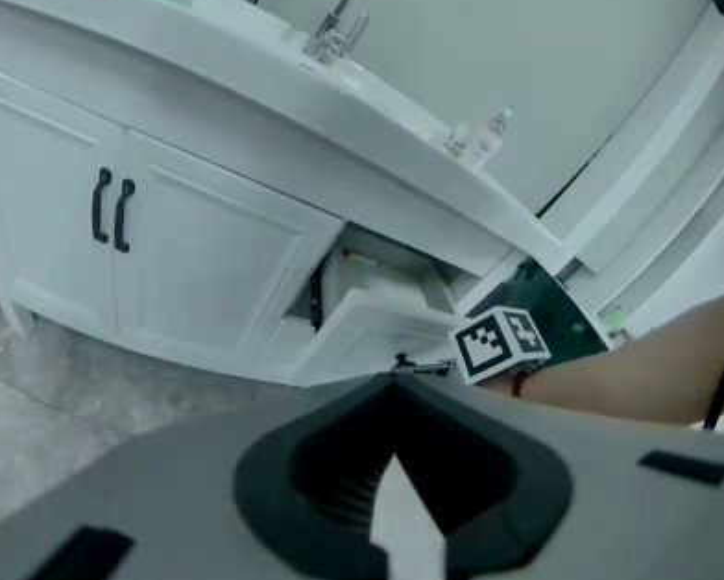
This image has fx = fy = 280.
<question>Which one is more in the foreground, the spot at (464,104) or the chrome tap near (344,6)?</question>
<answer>chrome tap near (344,6)</answer>
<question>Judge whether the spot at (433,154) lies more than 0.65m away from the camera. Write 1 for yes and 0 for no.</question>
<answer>0</answer>
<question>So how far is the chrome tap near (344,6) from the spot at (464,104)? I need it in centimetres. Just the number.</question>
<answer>59.4</answer>
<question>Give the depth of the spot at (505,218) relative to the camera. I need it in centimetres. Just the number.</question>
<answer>34.6</answer>
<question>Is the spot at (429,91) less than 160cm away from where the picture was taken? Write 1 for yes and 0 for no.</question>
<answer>1</answer>
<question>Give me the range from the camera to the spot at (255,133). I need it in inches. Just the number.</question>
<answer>10.2</answer>
